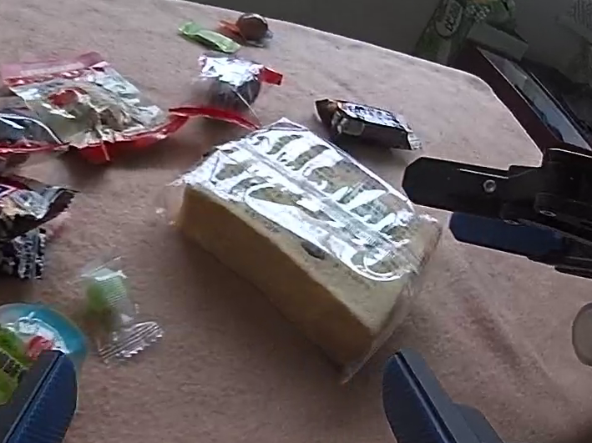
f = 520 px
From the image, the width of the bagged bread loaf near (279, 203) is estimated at 10.8 centimetres.
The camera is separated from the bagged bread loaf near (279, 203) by 21.6 centimetres.
